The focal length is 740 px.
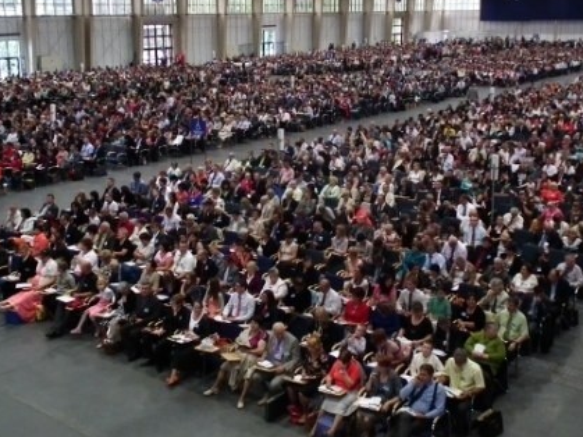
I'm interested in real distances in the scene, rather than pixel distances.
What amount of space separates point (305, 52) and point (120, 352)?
171 feet

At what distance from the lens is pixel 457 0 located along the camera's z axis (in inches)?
2984

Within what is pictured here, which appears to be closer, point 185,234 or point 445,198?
point 185,234

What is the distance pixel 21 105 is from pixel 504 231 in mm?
26356

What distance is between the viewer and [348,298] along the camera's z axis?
1065 centimetres

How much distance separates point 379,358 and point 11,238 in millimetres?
8146

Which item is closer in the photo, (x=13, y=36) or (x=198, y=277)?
(x=198, y=277)

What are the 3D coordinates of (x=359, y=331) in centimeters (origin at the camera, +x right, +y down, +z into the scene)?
(85, 140, 937)

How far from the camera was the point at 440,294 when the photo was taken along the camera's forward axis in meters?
10.7

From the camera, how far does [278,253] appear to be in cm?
1309

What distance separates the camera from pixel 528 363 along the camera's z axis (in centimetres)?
1033

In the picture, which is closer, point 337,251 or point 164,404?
point 164,404

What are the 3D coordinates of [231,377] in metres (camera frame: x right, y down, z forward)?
(-0.77, 2.03, 9.66)

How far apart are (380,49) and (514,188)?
133 ft

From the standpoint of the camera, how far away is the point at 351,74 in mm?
44210

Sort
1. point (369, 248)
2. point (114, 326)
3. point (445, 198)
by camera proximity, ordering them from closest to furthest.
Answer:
point (114, 326) → point (369, 248) → point (445, 198)

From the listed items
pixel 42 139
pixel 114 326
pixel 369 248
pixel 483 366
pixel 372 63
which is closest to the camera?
pixel 483 366

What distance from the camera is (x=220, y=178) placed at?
17827 millimetres

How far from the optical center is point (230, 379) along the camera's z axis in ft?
31.8

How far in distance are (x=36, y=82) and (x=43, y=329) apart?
28110mm

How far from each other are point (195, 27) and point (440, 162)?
42.2 meters

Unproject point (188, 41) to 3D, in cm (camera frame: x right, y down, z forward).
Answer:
(-802, -1382, 5678)

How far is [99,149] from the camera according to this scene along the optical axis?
909 inches
